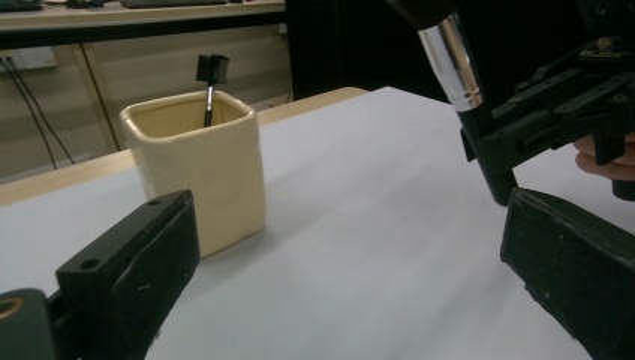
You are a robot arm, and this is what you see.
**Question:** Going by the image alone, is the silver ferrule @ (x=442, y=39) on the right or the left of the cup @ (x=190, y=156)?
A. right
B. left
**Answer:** A.

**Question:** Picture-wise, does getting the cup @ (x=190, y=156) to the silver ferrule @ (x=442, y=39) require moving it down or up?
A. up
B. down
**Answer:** A.

